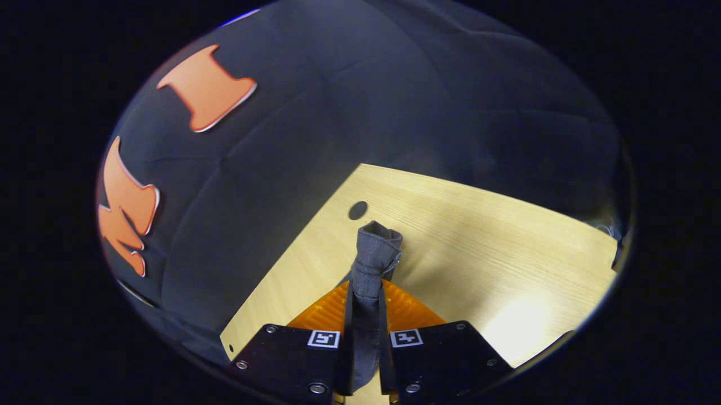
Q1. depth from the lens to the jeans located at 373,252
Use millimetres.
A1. 139

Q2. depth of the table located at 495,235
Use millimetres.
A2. 203

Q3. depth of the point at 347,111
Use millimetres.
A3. 429

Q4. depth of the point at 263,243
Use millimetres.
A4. 431

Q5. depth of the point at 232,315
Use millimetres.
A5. 412

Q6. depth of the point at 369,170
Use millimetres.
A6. 520

